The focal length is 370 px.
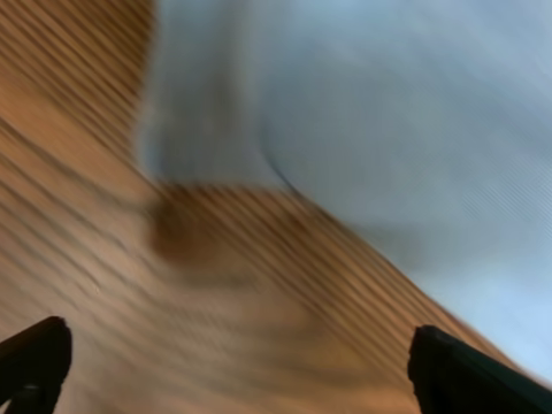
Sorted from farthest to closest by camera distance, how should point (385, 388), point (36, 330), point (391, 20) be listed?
point (385, 388) → point (391, 20) → point (36, 330)

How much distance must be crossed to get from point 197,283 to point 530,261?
0.372ft

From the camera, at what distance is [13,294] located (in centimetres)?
12.5

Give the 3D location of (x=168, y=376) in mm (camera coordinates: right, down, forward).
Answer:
(-41, 64, 137)

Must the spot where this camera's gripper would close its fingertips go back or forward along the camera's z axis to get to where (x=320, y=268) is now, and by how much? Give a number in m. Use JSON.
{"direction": "forward", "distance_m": 0.035}

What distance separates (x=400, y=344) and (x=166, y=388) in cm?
8.8

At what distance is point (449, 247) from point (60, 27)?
142mm

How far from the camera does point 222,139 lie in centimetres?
11.7

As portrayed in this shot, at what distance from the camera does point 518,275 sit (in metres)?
0.134

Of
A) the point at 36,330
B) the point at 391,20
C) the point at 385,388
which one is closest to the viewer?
the point at 36,330

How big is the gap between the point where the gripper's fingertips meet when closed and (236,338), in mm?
42

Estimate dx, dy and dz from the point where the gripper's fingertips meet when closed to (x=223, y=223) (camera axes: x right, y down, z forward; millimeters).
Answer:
(-8, -28, 29)

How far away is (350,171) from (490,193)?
0.046 meters

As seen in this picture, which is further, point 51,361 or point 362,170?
point 362,170

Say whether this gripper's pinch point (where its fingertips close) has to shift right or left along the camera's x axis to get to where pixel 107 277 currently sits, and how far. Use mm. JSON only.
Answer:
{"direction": "left", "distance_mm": 50}

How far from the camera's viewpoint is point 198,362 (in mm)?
136

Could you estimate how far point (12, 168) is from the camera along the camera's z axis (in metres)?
0.115

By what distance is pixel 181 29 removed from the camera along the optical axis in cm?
10.8

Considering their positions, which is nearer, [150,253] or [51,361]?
[51,361]

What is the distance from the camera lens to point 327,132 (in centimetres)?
11.8

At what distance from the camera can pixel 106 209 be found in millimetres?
120

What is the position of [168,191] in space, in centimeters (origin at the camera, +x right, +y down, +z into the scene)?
(-3.5, -0.5, 12.0)

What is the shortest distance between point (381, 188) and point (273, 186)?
35mm

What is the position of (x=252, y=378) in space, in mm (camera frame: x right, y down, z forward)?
(-9, 64, 139)

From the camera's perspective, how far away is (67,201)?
0.118 metres

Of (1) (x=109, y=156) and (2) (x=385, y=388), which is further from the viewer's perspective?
(2) (x=385, y=388)

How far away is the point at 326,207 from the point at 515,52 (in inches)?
2.81
